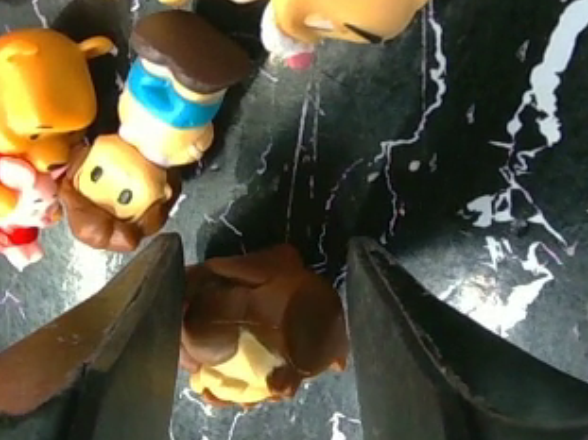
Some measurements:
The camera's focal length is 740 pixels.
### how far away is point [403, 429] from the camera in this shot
8.7 centimeters

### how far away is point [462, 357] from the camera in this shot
8.7 centimeters

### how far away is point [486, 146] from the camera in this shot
12.8 centimeters

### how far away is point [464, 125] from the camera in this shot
12.8 centimeters

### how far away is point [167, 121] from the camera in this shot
13.0 centimeters

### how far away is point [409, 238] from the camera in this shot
14.6 centimeters

